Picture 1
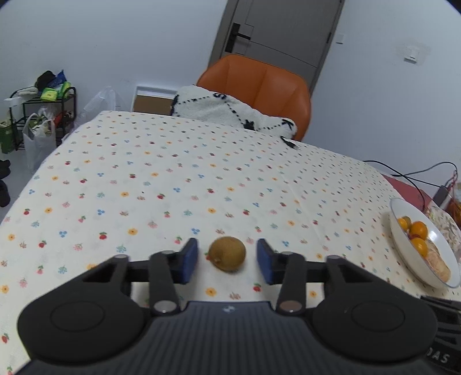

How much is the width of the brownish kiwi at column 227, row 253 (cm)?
Somewhere near 2.8 centimeters.
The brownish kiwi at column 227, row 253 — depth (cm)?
Looks like 14.9 centimeters.
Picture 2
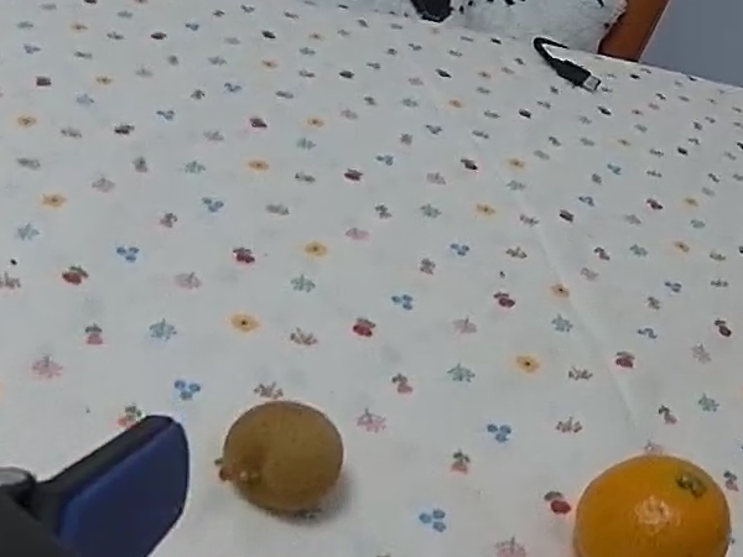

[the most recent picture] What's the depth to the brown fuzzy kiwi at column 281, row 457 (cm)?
Estimated at 19.9 centimeters.
